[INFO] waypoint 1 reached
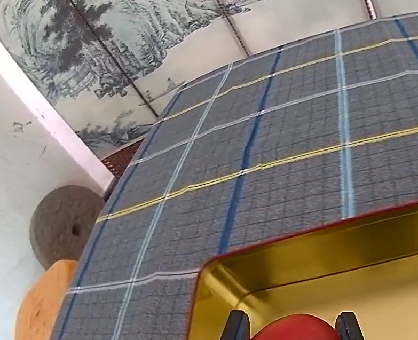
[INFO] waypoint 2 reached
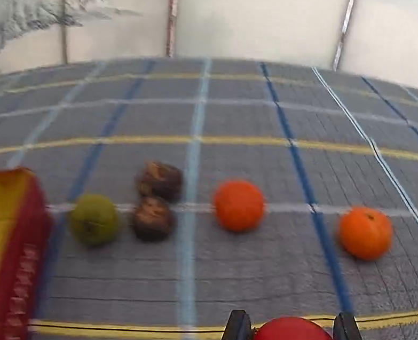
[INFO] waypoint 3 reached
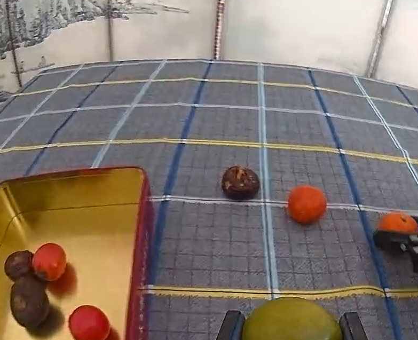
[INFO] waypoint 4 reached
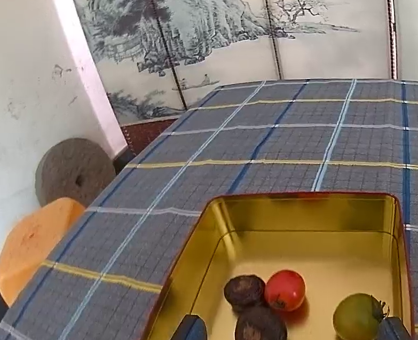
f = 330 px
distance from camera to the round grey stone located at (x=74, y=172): 159.8 centimeters
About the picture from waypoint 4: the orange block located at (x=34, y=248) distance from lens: 78.9 centimeters
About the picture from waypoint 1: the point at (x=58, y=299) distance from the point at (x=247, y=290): 67.7 centimeters
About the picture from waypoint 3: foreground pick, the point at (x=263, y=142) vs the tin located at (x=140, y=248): The tin located at (x=140, y=248)
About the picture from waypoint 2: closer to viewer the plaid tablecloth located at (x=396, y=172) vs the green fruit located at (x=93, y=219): The green fruit
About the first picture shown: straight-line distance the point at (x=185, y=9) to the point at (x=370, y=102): 95.3 centimeters
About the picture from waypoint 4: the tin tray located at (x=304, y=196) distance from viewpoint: 28.0 centimeters
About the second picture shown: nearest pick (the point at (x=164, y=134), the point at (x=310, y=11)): The point at (x=164, y=134)
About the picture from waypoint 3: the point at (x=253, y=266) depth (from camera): 27.1 centimeters
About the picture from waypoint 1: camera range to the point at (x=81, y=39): 123.4 centimeters
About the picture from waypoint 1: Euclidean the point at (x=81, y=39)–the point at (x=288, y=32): 83.4 centimeters
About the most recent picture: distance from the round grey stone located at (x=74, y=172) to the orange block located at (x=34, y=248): 85.8 centimeters
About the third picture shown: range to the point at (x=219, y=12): 92.1 centimeters
